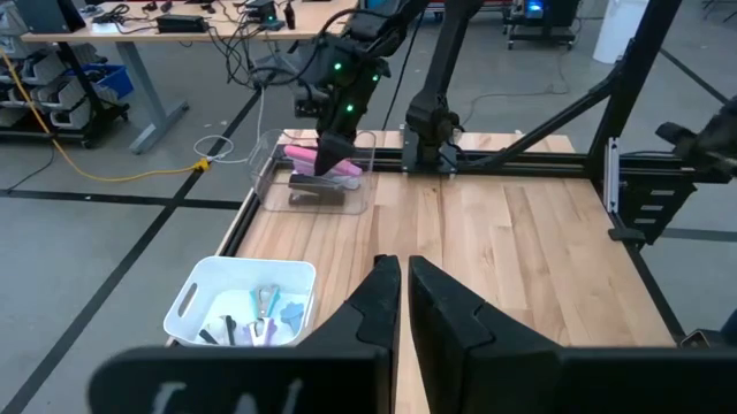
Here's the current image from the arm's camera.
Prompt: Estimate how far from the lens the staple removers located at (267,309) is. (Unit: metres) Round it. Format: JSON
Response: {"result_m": 0.6}

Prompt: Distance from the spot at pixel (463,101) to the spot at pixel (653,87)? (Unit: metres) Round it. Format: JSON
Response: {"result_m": 1.5}

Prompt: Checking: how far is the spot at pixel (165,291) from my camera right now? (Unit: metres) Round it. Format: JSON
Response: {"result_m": 1.7}

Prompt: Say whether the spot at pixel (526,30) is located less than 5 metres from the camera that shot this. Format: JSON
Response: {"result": true}

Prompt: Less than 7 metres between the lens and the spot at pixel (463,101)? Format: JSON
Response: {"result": true}

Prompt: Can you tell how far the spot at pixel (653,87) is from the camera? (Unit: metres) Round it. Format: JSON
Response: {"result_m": 3.0}

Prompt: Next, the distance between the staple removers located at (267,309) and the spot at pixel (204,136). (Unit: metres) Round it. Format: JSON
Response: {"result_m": 2.5}

